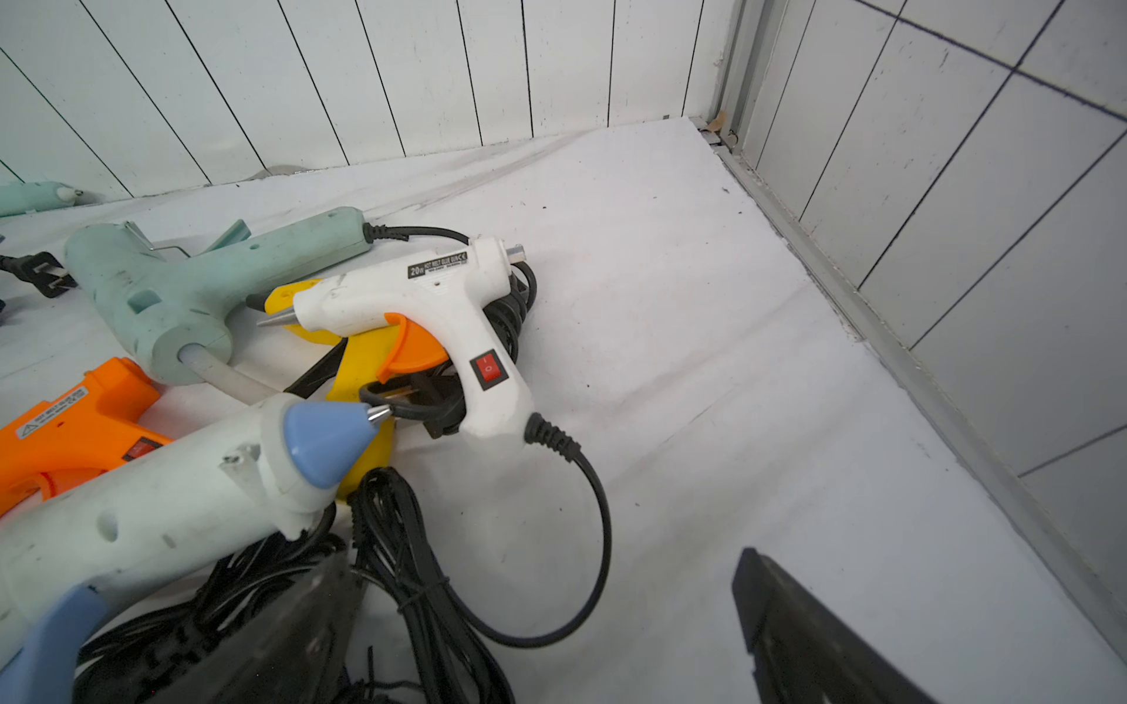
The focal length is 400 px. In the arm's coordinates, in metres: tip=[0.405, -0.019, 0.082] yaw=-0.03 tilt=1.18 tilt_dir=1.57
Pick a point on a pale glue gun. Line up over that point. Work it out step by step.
Pale glue gun: pixel (184, 506)
Spot straight below the gripper: (563, 625)
Gap right in the picture ≈ -0.118 m
Gap up in the picture ≈ 0.021 m
Picture right, in the arm's axes = (cos(yaw), sin(yaw)) = (cos(-0.03), sin(-0.03)) = (1.000, -0.030)
Picture up, in the arm's axes = (-sin(yaw), cos(yaw)) = (0.030, 1.000)
Move = gap right * picture right + gap up * picture up = -0.118 * (1.000, -0.030) + 0.021 * (0.030, 1.000) = (-0.117, 0.025) m
New position = tip + move = (0.405, -0.019) + (-0.117, 0.025) = (0.288, 0.006) m
Distance to move = sqrt((-0.117)^2 + 0.025^2) = 0.120 m
Lined up to begin with (within 0.02 m)? 0.120 >= 0.02, so no
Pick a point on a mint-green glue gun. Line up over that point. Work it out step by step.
Mint-green glue gun: pixel (184, 286)
Spot straight below the gripper: (563, 625)
Gap right in the picture ≈ -0.211 m
Gap up in the picture ≈ 0.144 m
Picture right, in the arm's axes = (cos(yaw), sin(yaw)) = (cos(-0.03), sin(-0.03)) = (1.000, -0.030)
Picture up, in the arm's axes = (-sin(yaw), cos(yaw)) = (0.030, 1.000)
Move = gap right * picture right + gap up * picture up = -0.211 * (1.000, -0.030) + 0.144 * (0.030, 1.000) = (-0.207, 0.150) m
New position = tip + move = (0.405, -0.019) + (-0.207, 0.150) = (0.198, 0.131) m
Distance to move = sqrt((-0.207)^2 + 0.150^2) = 0.256 m
Lined up to begin with (within 0.02 m)? 0.256 >= 0.02, so no
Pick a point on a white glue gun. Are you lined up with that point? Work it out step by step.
White glue gun: pixel (426, 310)
Spot straight below the gripper: (563, 625)
Gap right in the picture ≈ -0.059 m
Gap up in the picture ≈ 0.103 m
Picture right, in the arm's axes = (cos(yaw), sin(yaw)) = (cos(-0.03), sin(-0.03)) = (1.000, -0.030)
Picture up, in the arm's axes = (-sin(yaw), cos(yaw)) = (0.030, 1.000)
Move = gap right * picture right + gap up * picture up = -0.059 * (1.000, -0.030) + 0.103 * (0.030, 1.000) = (-0.056, 0.105) m
New position = tip + move = (0.405, -0.019) + (-0.056, 0.105) = (0.349, 0.086) m
Distance to move = sqrt((-0.056)^2 + 0.105^2) = 0.119 m
Lined up (within 0.02 m)? 0.119 >= 0.02, so no
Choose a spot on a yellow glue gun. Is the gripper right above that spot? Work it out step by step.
Yellow glue gun: pixel (360, 365)
Spot straight below the gripper: (563, 625)
Gap right in the picture ≈ -0.096 m
Gap up in the picture ≈ 0.094 m
Picture right, in the arm's axes = (cos(yaw), sin(yaw)) = (cos(-0.03), sin(-0.03)) = (1.000, -0.030)
Picture up, in the arm's axes = (-sin(yaw), cos(yaw)) = (0.030, 1.000)
Move = gap right * picture right + gap up * picture up = -0.096 * (1.000, -0.030) + 0.094 * (0.030, 1.000) = (-0.093, 0.097) m
New position = tip + move = (0.405, -0.019) + (-0.093, 0.097) = (0.312, 0.078) m
Distance to move = sqrt((-0.093)^2 + 0.097^2) = 0.134 m
Lined up (within 0.02 m)? 0.134 >= 0.02, so no
